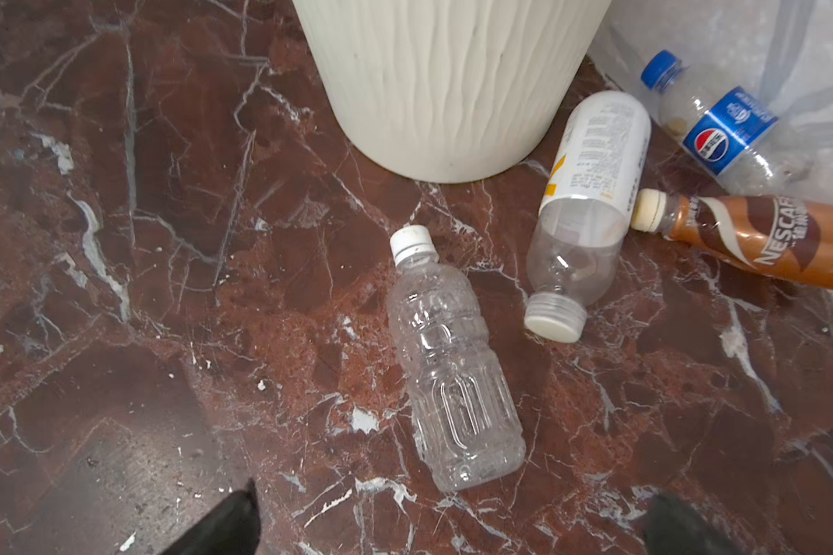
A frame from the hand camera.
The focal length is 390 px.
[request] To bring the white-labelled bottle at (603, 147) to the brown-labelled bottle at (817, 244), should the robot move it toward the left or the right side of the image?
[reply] Right.
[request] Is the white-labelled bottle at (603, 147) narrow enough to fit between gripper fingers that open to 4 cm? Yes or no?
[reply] No.
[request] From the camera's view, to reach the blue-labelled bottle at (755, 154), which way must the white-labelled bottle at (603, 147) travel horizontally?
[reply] Right.
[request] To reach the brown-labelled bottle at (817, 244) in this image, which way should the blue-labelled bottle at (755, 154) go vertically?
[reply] Down.
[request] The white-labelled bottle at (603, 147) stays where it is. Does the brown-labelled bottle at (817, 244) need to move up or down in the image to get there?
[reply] Up.
